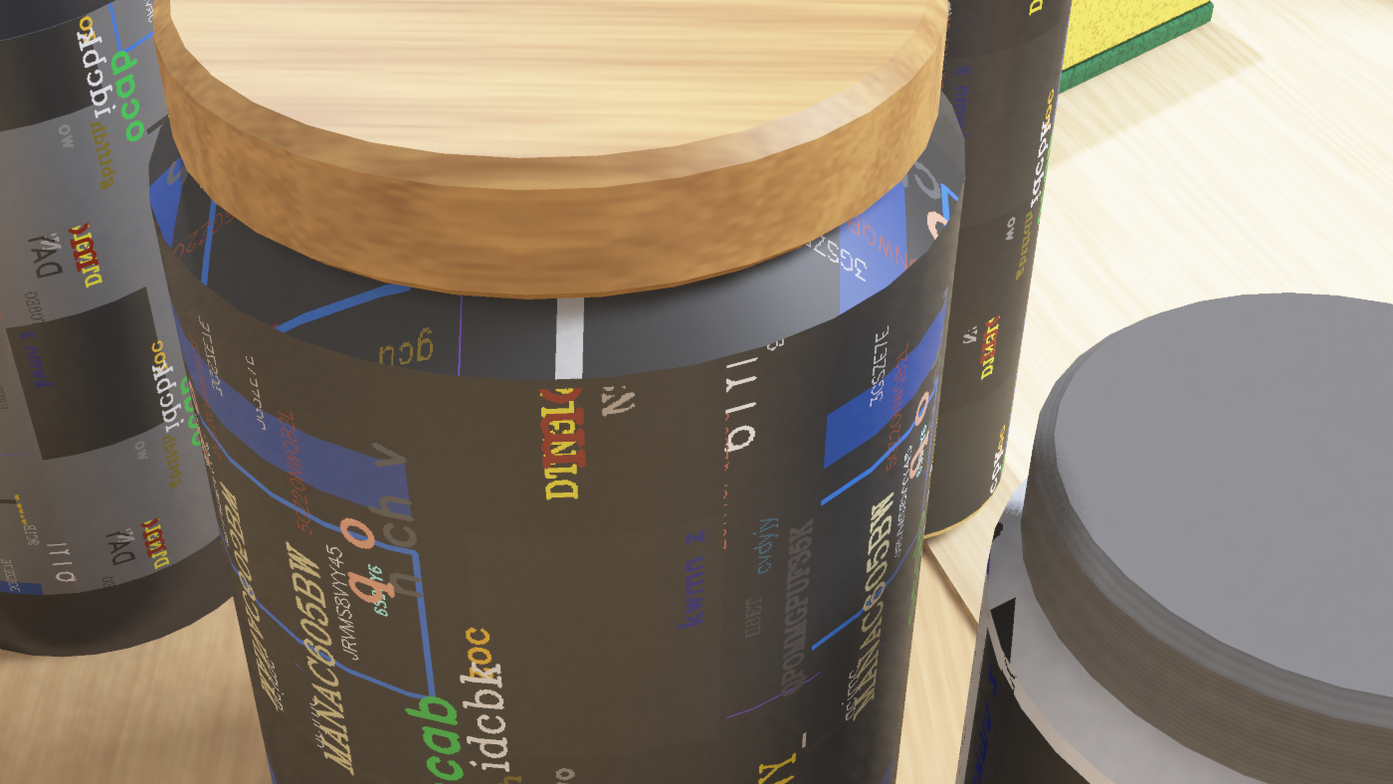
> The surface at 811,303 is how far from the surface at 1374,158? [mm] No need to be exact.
317
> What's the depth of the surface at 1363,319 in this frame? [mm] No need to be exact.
208
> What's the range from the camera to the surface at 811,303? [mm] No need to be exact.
172
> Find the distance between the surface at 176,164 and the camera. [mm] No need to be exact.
187
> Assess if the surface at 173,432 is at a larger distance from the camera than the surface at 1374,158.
No
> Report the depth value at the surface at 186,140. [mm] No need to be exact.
175
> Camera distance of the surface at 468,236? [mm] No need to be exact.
160
